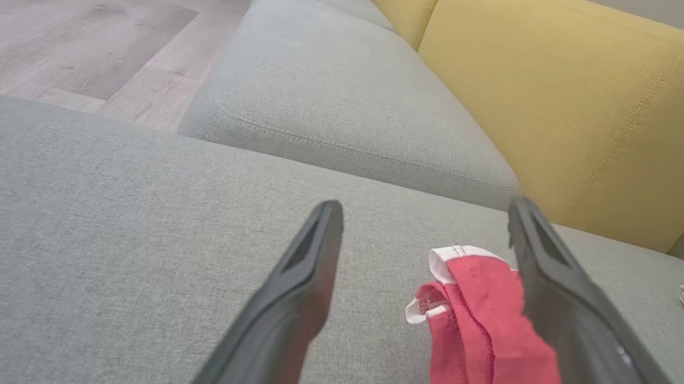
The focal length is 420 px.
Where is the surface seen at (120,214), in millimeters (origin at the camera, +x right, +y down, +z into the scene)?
(-145, 15, 310)

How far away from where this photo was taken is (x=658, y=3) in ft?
2.934

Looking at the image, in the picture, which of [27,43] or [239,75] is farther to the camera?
[27,43]

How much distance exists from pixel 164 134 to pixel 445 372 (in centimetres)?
36.3

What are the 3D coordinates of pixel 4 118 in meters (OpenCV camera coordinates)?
(-0.272, -0.060, 0.386)

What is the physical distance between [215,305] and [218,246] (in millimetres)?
52

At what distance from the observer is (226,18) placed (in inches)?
89.94

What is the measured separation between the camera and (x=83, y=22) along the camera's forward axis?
1.606 meters

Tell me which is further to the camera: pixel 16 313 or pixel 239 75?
pixel 239 75

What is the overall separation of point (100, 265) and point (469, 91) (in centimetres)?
99.7

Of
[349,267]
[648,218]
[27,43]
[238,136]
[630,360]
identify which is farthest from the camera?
[27,43]

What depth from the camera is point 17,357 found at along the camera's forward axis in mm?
215

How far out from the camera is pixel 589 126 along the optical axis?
0.646 m

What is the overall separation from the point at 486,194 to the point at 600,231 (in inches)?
8.97

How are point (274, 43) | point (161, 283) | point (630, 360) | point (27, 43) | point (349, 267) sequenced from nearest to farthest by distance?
point (630, 360) → point (161, 283) → point (349, 267) → point (274, 43) → point (27, 43)

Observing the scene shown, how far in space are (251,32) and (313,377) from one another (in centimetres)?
83.7

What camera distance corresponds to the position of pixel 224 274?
0.284 metres

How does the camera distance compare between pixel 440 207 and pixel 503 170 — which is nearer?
pixel 440 207

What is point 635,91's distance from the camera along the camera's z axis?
22.95 inches

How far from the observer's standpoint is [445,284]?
0.220 meters

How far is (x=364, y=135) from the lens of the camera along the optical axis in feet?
2.092

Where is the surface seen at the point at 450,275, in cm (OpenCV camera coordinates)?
(5.8, 4.5, 22.3)

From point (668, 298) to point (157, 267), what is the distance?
1.630 ft
